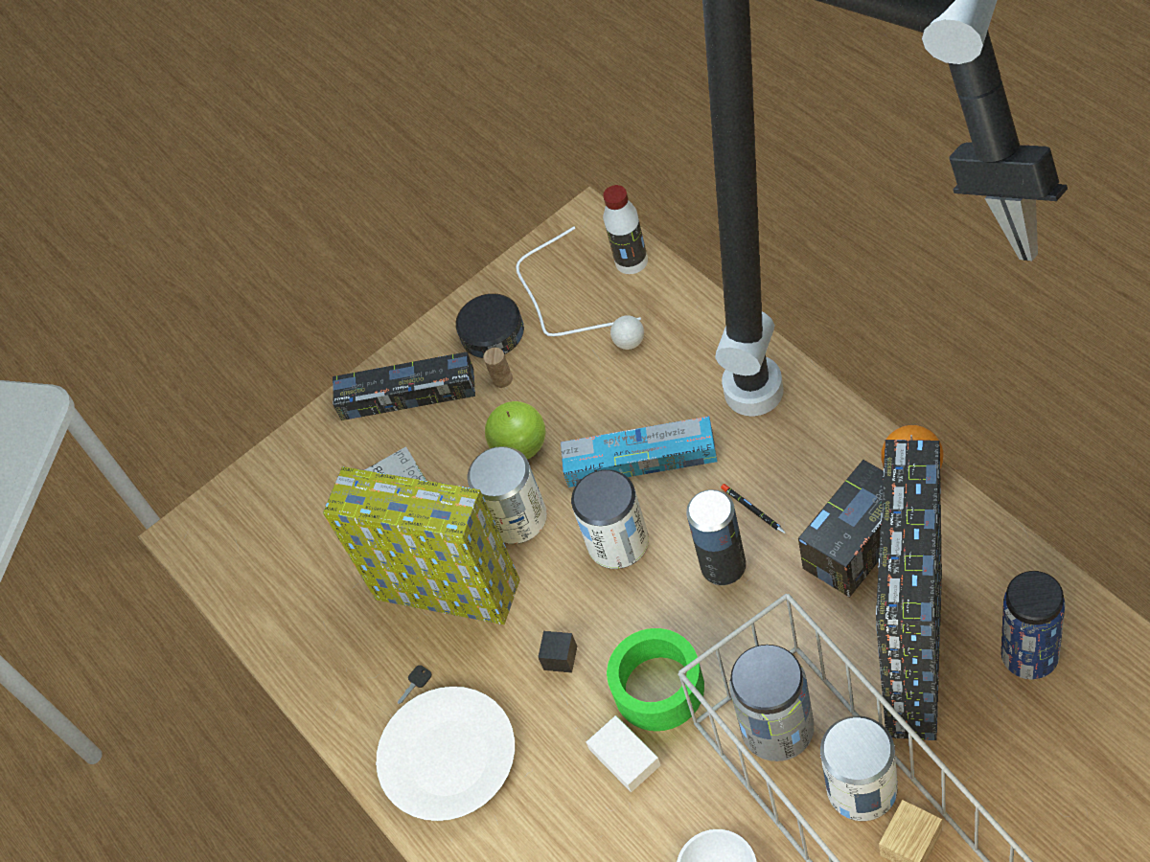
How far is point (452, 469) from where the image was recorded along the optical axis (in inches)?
83.65

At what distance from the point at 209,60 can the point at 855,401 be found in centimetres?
202.7

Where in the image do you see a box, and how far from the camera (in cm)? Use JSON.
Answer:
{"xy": [846, 532], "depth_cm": 189.2}

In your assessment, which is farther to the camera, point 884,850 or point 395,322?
point 395,322

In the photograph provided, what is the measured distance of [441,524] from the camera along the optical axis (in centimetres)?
183.4

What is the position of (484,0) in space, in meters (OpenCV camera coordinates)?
(-0.188, -0.892, 3.539)

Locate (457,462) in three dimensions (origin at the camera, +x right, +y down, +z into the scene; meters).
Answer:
(-0.146, 0.039, 2.130)

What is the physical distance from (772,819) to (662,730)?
0.160 meters

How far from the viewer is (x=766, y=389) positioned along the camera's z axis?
2.061 meters

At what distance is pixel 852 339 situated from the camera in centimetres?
290.6

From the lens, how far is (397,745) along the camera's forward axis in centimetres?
191.9

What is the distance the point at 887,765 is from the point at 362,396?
2.736ft

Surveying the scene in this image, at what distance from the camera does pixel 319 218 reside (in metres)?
3.288

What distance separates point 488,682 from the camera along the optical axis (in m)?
1.955

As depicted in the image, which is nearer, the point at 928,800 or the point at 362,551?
the point at 928,800

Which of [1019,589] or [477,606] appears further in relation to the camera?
[477,606]

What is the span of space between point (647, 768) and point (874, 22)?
192.6 cm

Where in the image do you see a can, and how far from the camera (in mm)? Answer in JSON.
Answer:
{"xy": [490, 324], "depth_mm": 2195}

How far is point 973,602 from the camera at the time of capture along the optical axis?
189.8 centimetres
